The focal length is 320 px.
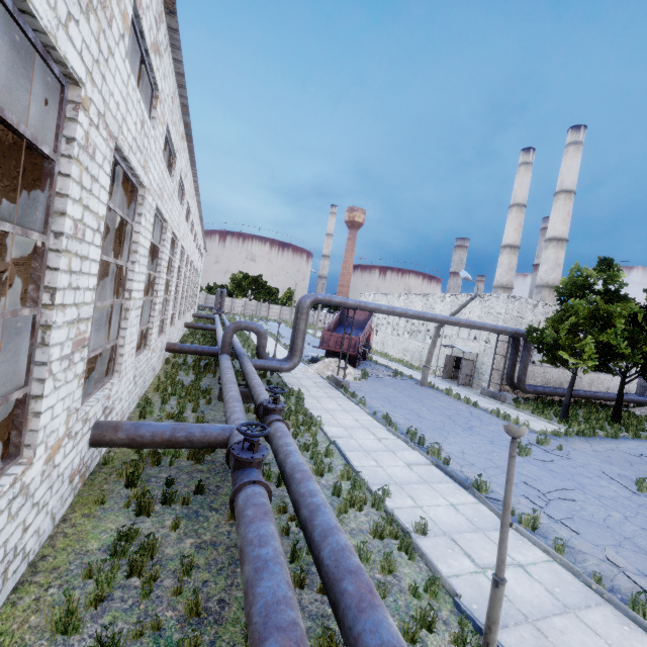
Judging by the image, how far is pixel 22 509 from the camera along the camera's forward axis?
14.5 feet

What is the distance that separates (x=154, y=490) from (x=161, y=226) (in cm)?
969

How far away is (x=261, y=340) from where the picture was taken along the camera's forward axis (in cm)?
1805

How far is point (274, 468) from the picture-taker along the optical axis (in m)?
8.85

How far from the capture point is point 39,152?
400 centimetres

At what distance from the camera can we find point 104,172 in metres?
5.58

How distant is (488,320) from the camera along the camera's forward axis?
26.4 meters

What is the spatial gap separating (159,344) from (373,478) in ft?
38.4

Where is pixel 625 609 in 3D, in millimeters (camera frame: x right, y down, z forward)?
(5360, 5073, 5746)

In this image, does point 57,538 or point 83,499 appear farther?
point 83,499

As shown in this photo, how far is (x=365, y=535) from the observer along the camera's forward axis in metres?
6.75

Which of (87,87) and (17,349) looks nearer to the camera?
(87,87)

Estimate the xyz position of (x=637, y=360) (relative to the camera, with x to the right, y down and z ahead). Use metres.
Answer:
(17.62, 2.07, 18.16)

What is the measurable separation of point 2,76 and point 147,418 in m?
9.27

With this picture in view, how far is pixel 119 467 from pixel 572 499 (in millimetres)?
12708

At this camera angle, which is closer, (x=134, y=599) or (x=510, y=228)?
(x=134, y=599)

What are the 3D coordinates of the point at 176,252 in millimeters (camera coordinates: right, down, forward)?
(-7765, -3763, 17078)

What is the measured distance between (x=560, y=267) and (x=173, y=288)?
46.1 m

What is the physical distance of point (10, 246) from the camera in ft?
15.8

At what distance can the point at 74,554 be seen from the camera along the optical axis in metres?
5.18

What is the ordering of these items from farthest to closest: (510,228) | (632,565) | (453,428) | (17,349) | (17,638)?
(510,228) → (453,428) → (632,565) → (17,349) → (17,638)

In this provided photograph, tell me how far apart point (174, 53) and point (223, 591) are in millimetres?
12815

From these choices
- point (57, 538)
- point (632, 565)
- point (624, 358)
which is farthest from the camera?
point (624, 358)
